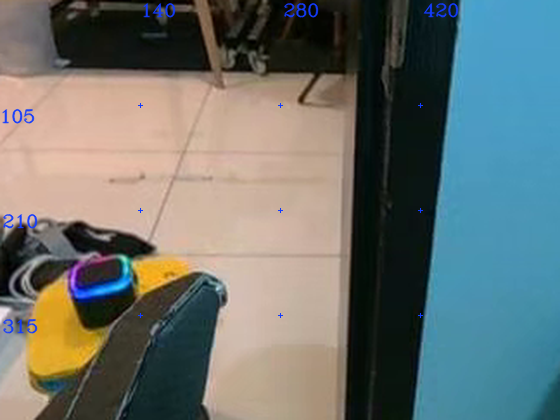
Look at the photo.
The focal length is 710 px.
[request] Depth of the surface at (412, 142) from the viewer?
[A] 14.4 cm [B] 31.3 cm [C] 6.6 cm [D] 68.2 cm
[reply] [B]
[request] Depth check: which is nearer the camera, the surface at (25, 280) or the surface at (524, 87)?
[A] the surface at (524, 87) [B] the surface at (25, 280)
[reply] [A]
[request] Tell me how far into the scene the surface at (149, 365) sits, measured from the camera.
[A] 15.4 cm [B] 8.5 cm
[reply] [B]
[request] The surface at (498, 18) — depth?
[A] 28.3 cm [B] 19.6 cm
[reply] [A]
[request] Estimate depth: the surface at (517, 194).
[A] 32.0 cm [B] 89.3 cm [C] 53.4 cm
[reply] [A]
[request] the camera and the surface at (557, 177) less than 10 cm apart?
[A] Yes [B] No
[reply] [B]
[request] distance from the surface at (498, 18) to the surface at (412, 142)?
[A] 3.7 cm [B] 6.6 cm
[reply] [B]
